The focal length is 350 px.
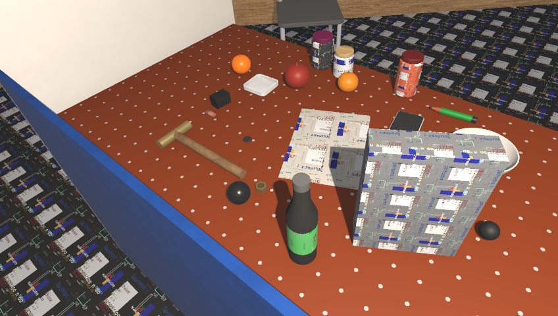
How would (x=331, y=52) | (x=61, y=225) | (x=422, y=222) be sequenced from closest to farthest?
1. (x=422, y=222)
2. (x=331, y=52)
3. (x=61, y=225)

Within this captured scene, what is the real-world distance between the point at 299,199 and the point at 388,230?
0.711 feet

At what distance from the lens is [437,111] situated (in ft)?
3.365

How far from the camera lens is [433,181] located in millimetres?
563

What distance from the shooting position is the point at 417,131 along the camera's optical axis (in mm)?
566

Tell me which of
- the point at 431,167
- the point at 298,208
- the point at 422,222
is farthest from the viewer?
the point at 422,222

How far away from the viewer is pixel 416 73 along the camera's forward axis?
1.028 m

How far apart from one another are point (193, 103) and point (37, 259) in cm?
120.1

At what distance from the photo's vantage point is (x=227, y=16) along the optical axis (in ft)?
4.987

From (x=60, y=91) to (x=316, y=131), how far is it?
835 mm

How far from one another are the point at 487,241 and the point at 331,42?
77.1 centimetres

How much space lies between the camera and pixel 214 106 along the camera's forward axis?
3.651 ft

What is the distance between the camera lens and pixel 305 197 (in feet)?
1.903

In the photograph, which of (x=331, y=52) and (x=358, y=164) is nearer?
(x=358, y=164)

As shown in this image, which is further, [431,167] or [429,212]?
[429,212]

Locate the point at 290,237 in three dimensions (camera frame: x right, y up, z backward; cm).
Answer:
(2.2, -15.2, -65.8)

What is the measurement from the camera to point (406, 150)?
0.537m

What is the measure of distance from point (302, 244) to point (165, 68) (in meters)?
0.958

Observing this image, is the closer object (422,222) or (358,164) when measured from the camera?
(422,222)

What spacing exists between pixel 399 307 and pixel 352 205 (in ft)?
0.795

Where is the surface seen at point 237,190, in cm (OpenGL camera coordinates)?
(-9.6, -7.5, -79.2)

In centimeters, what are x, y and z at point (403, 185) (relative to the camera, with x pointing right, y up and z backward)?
(20.9, -4.7, -58.1)

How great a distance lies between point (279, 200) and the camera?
832 millimetres
